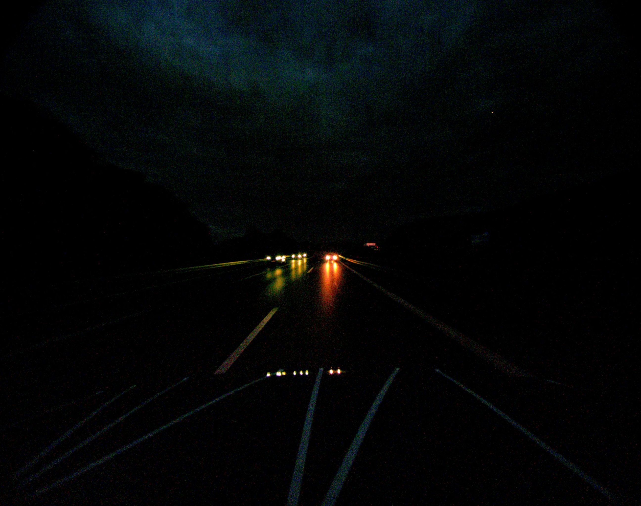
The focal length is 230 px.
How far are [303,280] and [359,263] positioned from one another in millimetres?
9285

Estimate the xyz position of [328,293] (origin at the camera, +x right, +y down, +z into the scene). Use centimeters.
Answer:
(27, 156, 932)

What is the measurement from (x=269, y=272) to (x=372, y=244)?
2162 inches

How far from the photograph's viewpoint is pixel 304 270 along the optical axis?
20413 millimetres

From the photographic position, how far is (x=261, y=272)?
19.0m

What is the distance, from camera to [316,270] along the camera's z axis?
20.5 m

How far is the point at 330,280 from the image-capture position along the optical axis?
1337 centimetres

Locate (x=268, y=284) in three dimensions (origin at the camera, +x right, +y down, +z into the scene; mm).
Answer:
(-2919, 1570, 12249)

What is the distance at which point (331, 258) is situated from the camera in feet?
139

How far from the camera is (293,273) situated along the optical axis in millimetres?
17574

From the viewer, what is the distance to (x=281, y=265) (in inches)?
1108

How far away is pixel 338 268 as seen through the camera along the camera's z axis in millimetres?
22796

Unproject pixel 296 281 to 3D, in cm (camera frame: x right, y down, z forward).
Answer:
(-144, 151, 1304)

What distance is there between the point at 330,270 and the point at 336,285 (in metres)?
9.55

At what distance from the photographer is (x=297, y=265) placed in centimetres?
2854
